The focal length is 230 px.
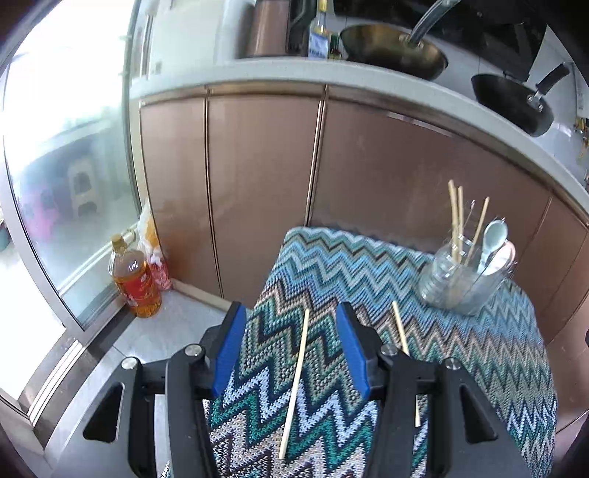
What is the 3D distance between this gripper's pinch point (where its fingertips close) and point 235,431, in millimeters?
160

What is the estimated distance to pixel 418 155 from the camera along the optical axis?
13.55 inches

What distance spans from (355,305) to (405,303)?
8.8 centimetres

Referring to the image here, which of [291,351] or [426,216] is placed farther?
[426,216]

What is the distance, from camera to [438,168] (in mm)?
341

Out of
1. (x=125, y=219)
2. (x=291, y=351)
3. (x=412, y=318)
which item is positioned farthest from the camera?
(x=125, y=219)

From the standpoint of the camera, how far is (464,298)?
0.926 ft

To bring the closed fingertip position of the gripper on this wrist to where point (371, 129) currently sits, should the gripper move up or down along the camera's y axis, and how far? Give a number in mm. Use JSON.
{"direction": "up", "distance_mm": 246}

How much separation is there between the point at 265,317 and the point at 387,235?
1.054 ft

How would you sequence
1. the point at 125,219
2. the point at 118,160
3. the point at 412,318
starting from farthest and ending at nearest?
the point at 125,219, the point at 118,160, the point at 412,318

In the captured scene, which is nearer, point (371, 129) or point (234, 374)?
point (234, 374)

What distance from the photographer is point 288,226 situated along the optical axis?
52.3cm

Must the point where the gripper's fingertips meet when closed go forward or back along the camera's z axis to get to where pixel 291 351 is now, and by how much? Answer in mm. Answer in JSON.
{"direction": "forward", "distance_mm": 119}

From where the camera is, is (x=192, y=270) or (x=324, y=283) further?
(x=192, y=270)

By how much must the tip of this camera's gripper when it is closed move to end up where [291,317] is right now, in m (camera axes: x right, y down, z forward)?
(0.000, 0.057, 0.155)

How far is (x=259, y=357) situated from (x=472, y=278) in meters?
0.32

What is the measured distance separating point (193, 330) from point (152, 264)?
0.30m

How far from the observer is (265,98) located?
371 mm

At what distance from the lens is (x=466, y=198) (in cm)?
34.7

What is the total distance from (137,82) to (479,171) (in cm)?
86.6

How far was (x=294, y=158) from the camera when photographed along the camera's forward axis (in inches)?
16.86

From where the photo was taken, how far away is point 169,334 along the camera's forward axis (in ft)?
2.36

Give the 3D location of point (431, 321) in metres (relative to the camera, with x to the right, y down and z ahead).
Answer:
(0.218, 0.116, 0.290)

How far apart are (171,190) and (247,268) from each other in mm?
325

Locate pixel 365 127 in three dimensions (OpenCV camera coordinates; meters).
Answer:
(0.132, -0.217, 0.350)

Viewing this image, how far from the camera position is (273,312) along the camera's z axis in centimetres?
28.5

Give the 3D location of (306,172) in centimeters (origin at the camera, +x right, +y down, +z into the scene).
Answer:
(2.9, -15.1, 43.8)
